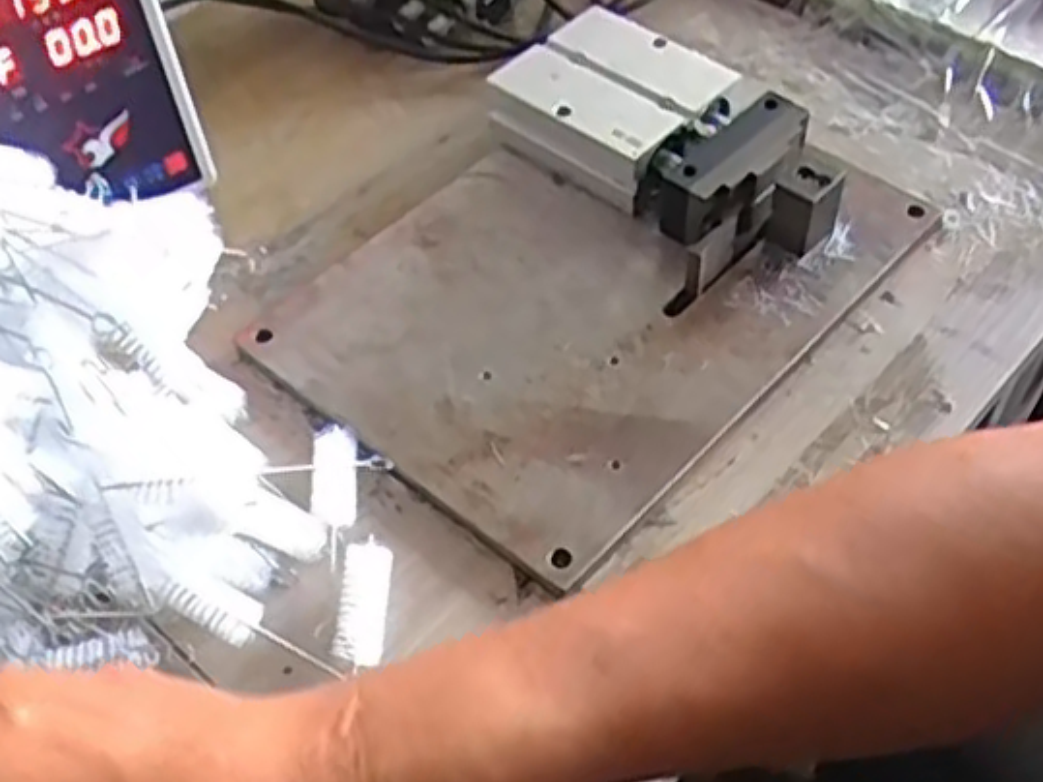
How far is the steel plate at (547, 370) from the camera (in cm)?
59.0
